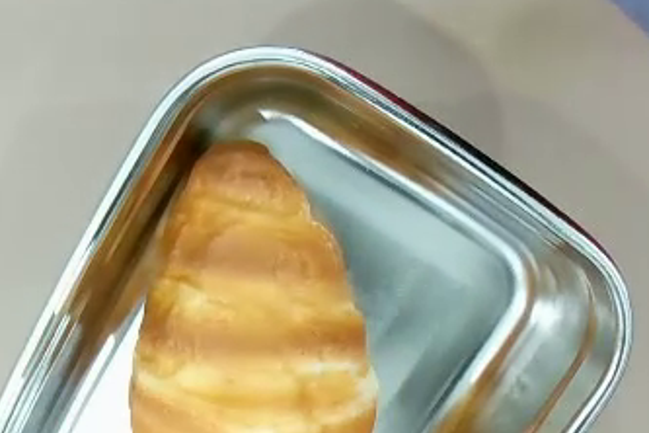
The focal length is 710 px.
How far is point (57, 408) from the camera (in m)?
0.214
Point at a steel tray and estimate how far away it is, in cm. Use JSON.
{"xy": [499, 307], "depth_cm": 21.1}
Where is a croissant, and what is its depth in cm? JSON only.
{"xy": [250, 373], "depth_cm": 17.3}
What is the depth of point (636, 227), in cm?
21.0
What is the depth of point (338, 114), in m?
0.185
